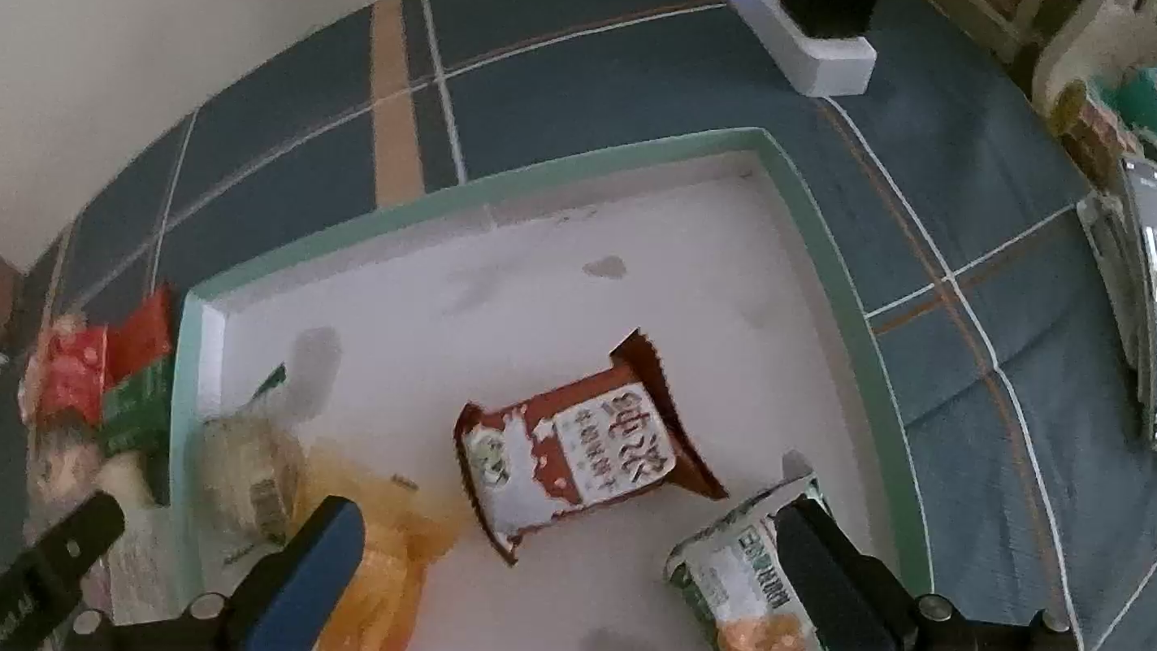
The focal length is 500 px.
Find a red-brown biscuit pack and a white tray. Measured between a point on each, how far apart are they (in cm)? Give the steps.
Red-brown biscuit pack: pixel (578, 453), depth ≈ 15.1 cm
White tray: pixel (820, 240), depth ≈ 16.3 cm
Gap in the image plane ≈ 11.5 cm
Depth gap = 16.3 - 15.1 = 1.2 cm
Straight-line distance = sqrt(gap in the image plane^2 + depth gap^2) = sqrt(11.5^2 + 1.2^2) = 11.6 cm
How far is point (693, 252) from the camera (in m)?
0.195
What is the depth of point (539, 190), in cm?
19.8
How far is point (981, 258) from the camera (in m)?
0.174
